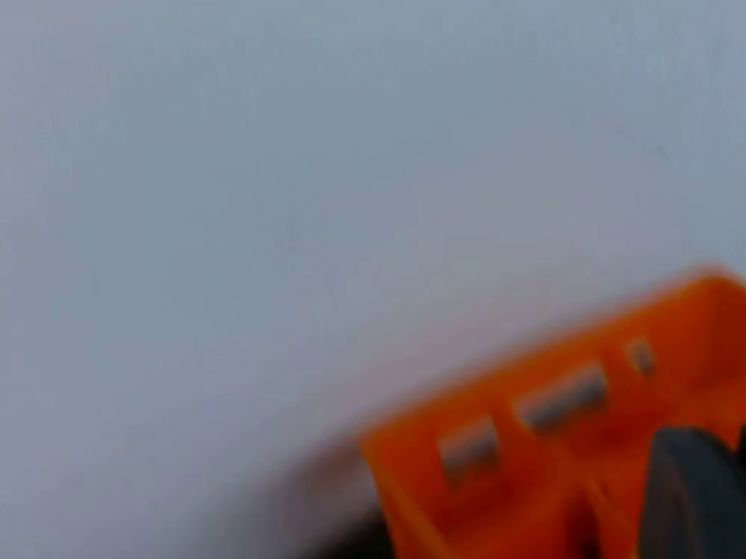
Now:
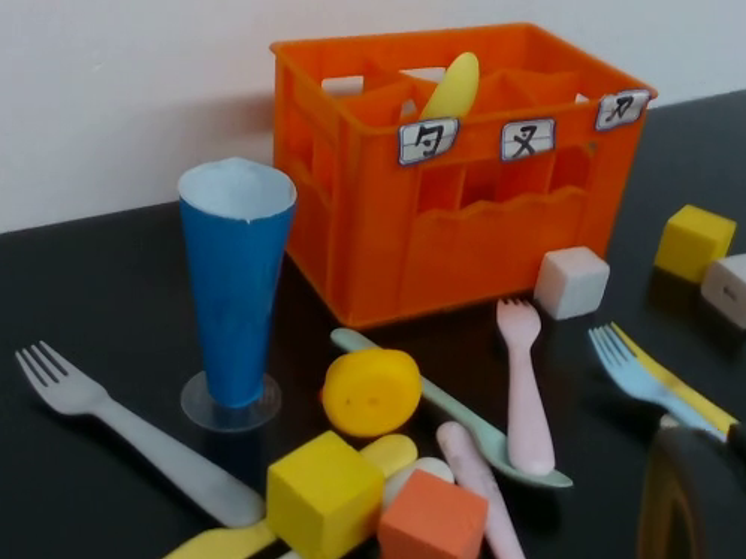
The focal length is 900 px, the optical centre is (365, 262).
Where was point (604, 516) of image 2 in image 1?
out of view
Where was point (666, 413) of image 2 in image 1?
out of view
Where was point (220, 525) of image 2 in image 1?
out of view
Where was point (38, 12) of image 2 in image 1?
[51, 495]
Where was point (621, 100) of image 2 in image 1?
out of view
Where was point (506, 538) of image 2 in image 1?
out of view
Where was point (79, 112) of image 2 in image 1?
out of view
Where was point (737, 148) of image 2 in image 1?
out of view
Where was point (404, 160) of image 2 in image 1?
out of view
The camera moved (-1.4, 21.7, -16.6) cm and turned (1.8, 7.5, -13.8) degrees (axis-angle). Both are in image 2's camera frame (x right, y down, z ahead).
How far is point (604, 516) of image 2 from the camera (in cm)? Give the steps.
Match in image 1: out of view, so can't triangulate
Depth by eye: about 42.9 cm
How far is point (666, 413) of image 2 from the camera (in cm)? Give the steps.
Match in image 1: out of view, so can't triangulate
Depth by eye: about 49.7 cm
